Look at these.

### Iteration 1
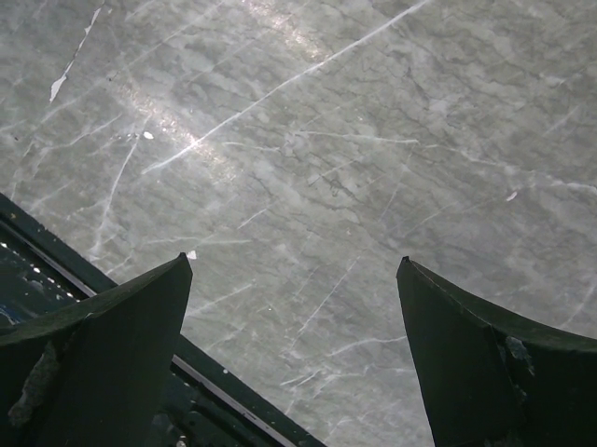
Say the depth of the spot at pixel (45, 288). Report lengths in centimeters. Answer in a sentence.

That's 34.8 centimetres.


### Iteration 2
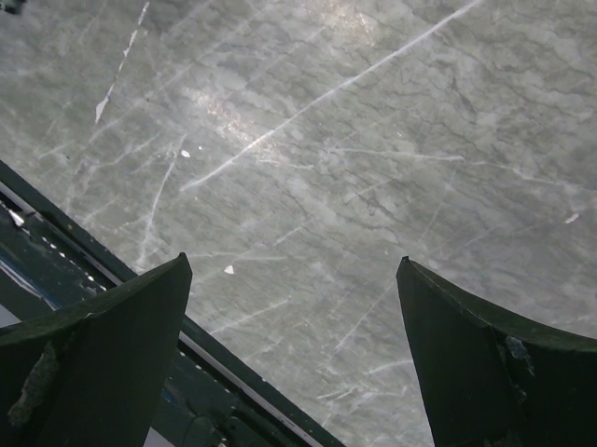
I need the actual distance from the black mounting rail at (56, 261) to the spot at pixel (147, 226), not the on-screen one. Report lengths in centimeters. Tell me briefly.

About 12.5 centimetres.


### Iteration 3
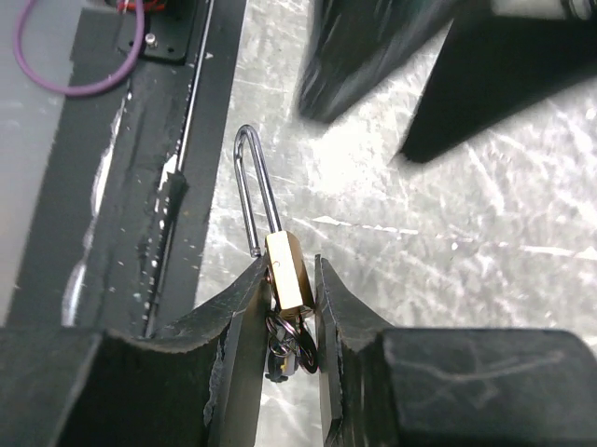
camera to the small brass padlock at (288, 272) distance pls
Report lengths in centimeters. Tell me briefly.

Roughly 12.0 centimetres from the viewpoint.

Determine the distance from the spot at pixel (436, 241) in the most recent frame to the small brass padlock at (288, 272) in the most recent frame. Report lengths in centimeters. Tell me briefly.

Roughly 30.0 centimetres.

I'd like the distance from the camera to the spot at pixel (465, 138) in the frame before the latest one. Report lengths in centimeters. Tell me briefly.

Roughly 24.7 centimetres from the viewpoint.

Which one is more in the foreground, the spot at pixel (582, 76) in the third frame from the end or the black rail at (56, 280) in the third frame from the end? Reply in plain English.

the spot at pixel (582, 76) in the third frame from the end

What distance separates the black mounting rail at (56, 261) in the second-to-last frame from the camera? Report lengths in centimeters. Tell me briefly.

Approximately 37.5 centimetres.

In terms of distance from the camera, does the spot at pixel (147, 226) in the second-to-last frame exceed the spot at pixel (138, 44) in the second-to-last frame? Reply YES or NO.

YES

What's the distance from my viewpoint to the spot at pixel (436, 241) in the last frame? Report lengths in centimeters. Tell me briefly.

Estimated at 38.4 centimetres.

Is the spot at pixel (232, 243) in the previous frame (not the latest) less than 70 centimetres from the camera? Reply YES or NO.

YES

